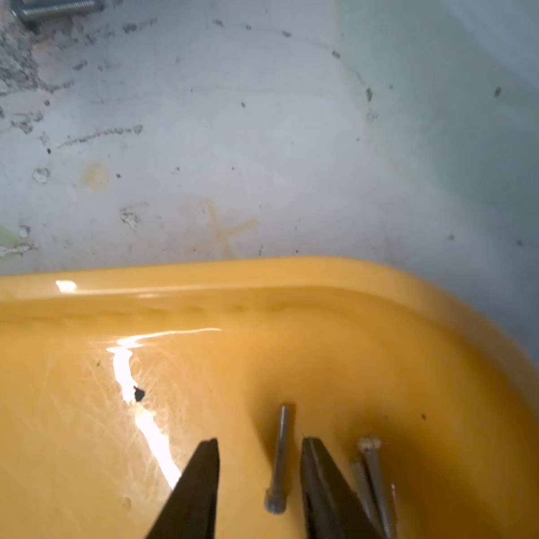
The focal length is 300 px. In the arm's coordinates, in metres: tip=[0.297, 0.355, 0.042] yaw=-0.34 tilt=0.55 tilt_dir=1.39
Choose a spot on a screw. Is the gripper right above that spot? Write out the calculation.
Screw: pixel (276, 497)
Going straight down, the gripper lands at: (260, 420)
Error right in the picture: about 0.006 m
Error up in the picture: about -0.026 m
Picture right, in the arm's axes = (cos(yaw), sin(yaw)) = (cos(-0.34), sin(-0.34)) = (0.943, -0.333)
Picture up, in the arm's axes = (-sin(yaw), cos(yaw)) = (0.333, 0.943)
Move = error right * picture right + error up * picture up = 0.006 * (0.943, -0.333) + (-0.026) * (0.333, 0.943) = (-0.003, -0.027) m
Goal = tip + move = (0.297, 0.355) + (-0.003, -0.027) = (0.294, 0.328) m
Distance to move = sqrt((-0.003)^2 + (-0.027)^2) = 0.027 m
Lined up (within 0.02 m)? 0.027 >= 0.02, so no
